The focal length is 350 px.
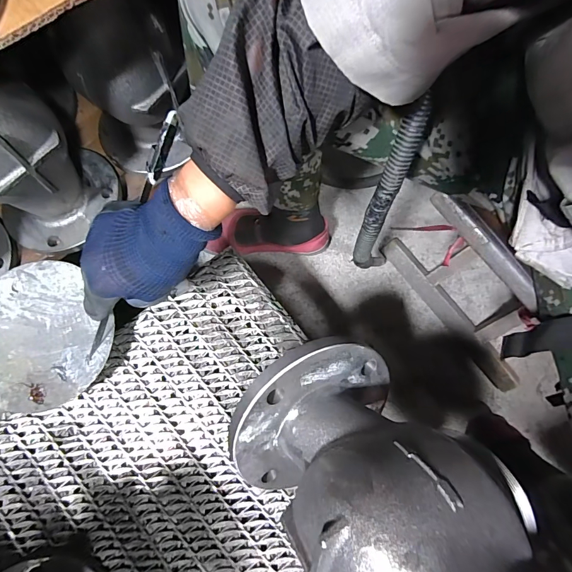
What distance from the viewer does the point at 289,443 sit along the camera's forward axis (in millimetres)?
317

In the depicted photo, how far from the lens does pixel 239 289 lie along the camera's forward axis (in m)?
0.439

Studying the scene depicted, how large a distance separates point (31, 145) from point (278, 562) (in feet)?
1.714

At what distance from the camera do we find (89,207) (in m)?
0.497

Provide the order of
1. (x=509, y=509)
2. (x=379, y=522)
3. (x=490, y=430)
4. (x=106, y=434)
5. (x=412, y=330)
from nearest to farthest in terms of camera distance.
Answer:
(x=379, y=522)
(x=509, y=509)
(x=106, y=434)
(x=490, y=430)
(x=412, y=330)

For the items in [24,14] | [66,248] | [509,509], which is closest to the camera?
[509,509]

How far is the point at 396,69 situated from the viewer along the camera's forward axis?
20.5cm

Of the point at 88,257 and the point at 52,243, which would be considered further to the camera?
the point at 52,243

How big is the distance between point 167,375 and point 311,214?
1.029ft

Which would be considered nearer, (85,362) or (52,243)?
(85,362)

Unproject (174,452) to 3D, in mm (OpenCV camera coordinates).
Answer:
(-131, 195, 400)

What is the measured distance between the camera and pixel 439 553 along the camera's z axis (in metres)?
0.194

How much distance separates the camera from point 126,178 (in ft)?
1.775

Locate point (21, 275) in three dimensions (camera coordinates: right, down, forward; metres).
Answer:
(-0.305, -0.011, 0.389)

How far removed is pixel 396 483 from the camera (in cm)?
21.9

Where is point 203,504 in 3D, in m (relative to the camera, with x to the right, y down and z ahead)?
(-0.094, 0.249, 0.389)

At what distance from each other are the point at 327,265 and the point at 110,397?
1.389 ft

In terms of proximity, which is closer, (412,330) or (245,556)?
(245,556)

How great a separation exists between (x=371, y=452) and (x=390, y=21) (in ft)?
0.830

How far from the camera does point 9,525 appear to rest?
36.7 centimetres

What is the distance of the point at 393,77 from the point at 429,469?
0.241 meters

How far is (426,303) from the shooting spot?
65.3 centimetres

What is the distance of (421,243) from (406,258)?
5.8 centimetres
